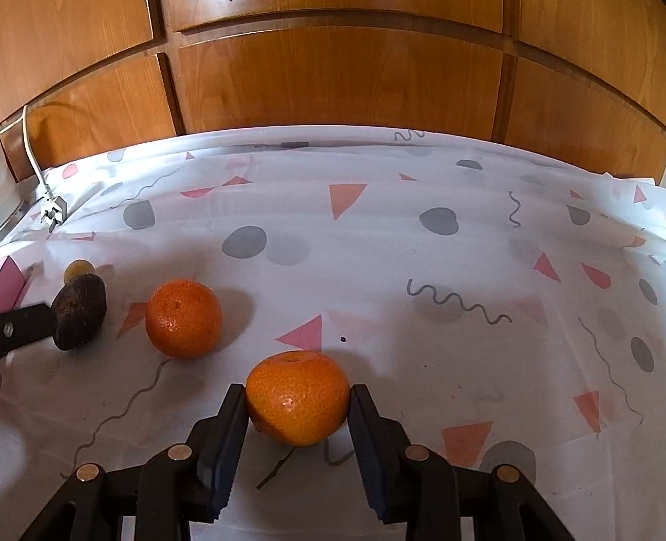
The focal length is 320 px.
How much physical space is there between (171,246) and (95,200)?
179mm

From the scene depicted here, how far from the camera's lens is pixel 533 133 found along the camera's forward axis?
31.8 cm

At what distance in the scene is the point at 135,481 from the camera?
57 mm

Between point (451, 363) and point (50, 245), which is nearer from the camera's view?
point (451, 363)

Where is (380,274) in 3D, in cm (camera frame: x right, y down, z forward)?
(2.9, 0.2, 19.1)

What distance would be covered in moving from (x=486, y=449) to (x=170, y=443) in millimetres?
141

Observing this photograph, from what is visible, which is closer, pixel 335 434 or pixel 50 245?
pixel 335 434

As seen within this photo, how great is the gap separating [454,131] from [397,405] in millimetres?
327

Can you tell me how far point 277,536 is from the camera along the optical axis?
0.277 ft

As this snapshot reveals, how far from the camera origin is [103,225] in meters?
0.22

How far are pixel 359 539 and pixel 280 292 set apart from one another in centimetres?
13.6

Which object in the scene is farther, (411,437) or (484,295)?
(484,295)

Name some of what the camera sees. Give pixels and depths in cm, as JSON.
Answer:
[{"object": "orange", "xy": [298, 398], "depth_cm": 9.9}]

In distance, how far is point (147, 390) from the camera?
128 millimetres

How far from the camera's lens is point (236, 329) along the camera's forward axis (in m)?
0.16

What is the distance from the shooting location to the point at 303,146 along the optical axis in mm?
335

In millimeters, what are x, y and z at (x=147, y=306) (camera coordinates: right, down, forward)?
(-87, 15, 130)

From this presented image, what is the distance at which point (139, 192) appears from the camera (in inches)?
10.82
